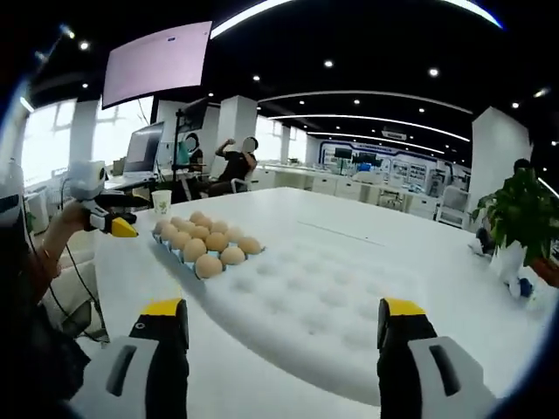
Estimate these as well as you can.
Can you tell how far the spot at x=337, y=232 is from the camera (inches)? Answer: Roughly 20.9 inches
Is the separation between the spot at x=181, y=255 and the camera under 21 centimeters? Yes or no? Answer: No
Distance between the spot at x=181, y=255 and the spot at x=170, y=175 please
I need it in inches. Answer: Roughly 80.2 inches
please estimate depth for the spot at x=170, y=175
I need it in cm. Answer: Roughly 185.5 centimeters
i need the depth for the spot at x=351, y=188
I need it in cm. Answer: Roughly 259.1 centimeters
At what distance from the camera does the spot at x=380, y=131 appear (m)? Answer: Roughly 5.064 meters
